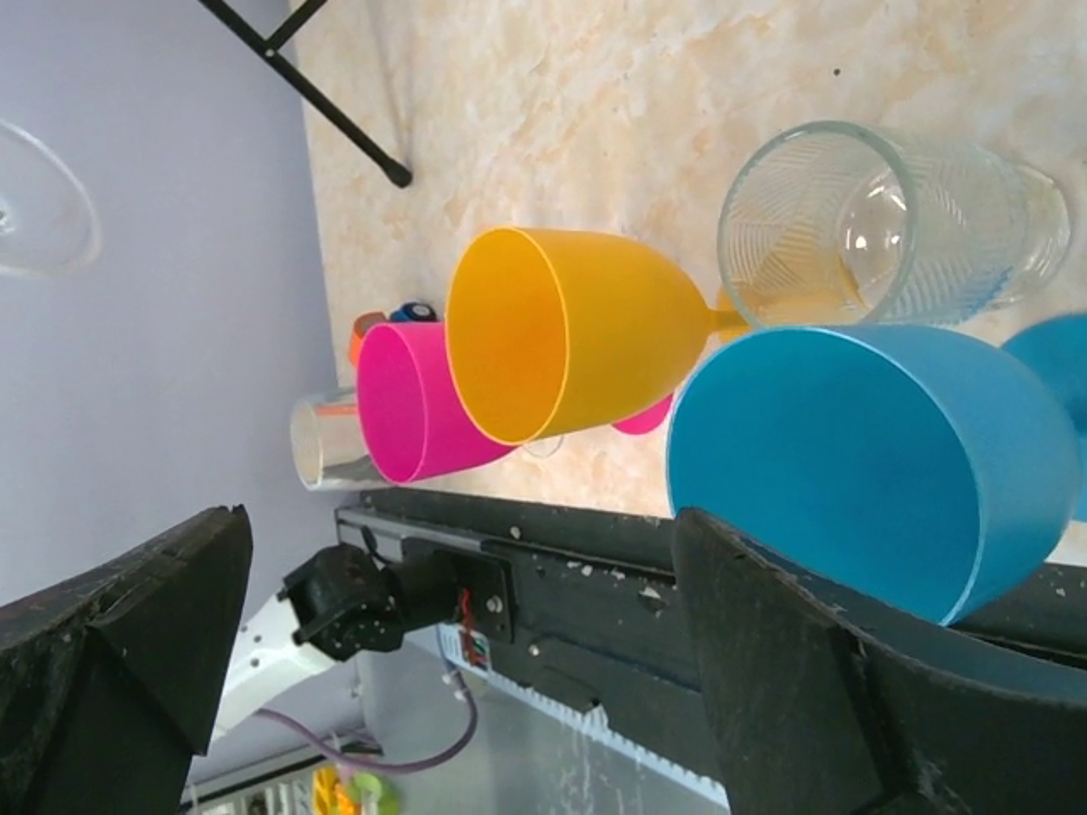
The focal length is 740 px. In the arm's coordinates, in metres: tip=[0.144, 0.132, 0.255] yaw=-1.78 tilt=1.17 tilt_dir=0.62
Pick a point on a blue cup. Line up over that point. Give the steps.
Blue cup: pixel (877, 442)
Going straight down, the gripper lands at: (916, 426)
Gap right in the picture: about -0.006 m
Gap up in the picture: about -0.004 m
Picture right, in the arm's axes = (cos(yaw), sin(yaw)) = (cos(-1.78), sin(-1.78)) = (-0.208, -0.978)
Picture up, in the arm's axes = (-sin(yaw), cos(yaw)) = (0.978, -0.208)
Move = gap right * picture right + gap up * picture up = -0.006 * (-0.208, -0.978) + (-0.004) * (0.978, -0.208) = (-0.003, 0.007) m
Target = tip + move = (0.144, 0.132) + (-0.003, 0.007) = (0.141, 0.139) m
Distance to move = sqrt((-0.003)^2 + 0.007^2) = 0.008 m
Lined up to begin with (within 0.02 m)? 0.008 < 0.02, so yes
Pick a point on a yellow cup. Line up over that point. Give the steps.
Yellow cup: pixel (581, 321)
Going straight down, the gripper lands at: (916, 426)
Gap right in the picture: about -0.070 m
Gap up in the picture: about 0.032 m
Picture right, in the arm's axes = (cos(yaw), sin(yaw)) = (cos(-1.78), sin(-1.78)) = (-0.208, -0.978)
Picture up, in the arm's axes = (-sin(yaw), cos(yaw)) = (0.978, -0.208)
Move = gap right * picture right + gap up * picture up = -0.070 * (-0.208, -0.978) + 0.032 * (0.978, -0.208) = (0.046, 0.062) m
Target = tip + move = (0.144, 0.132) + (0.046, 0.062) = (0.190, 0.194) m
Distance to move = sqrt(0.046^2 + 0.062^2) = 0.077 m
Lined up to begin with (within 0.02 m)? 0.077 >= 0.02, so no
